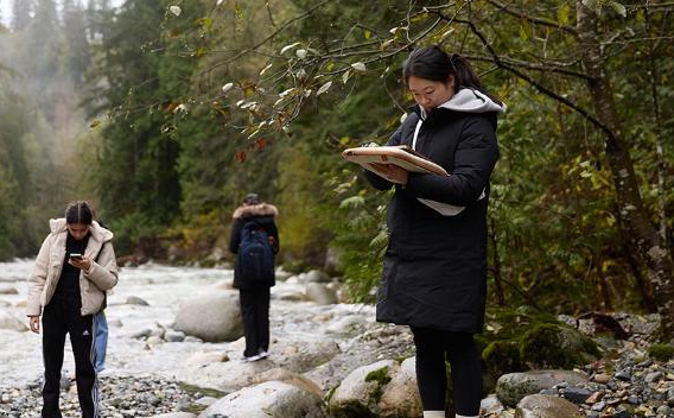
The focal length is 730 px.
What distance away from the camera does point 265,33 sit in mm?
20395

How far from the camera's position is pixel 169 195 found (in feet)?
122

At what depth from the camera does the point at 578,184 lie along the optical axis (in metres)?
9.15

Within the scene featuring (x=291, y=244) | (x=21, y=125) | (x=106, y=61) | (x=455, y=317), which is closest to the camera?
(x=455, y=317)

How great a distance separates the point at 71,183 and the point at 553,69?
48404 mm

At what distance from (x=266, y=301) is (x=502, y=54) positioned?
13.8 ft

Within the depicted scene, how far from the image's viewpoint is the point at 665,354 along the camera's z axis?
611cm

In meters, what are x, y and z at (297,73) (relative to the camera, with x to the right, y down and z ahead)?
(-0.23, -0.79, 4.24)

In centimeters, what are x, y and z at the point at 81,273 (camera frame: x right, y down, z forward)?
(-208, 53, 586)

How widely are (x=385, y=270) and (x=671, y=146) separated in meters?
6.03

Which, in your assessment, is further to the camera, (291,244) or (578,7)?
(291,244)

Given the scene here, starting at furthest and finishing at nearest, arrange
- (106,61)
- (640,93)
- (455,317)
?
(106,61), (640,93), (455,317)

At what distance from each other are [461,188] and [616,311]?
6770 millimetres

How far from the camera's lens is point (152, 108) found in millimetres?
4549

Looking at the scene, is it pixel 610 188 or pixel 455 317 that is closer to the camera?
pixel 455 317

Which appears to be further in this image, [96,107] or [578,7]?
[96,107]

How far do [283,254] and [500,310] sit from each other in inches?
682

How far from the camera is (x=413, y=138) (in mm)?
3692

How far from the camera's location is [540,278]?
30.2 feet

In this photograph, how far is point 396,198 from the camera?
359cm

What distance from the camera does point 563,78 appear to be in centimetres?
791

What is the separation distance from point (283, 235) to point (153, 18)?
16.4 metres

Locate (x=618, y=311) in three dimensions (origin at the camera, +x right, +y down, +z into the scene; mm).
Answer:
(3470, 1265, 9298)
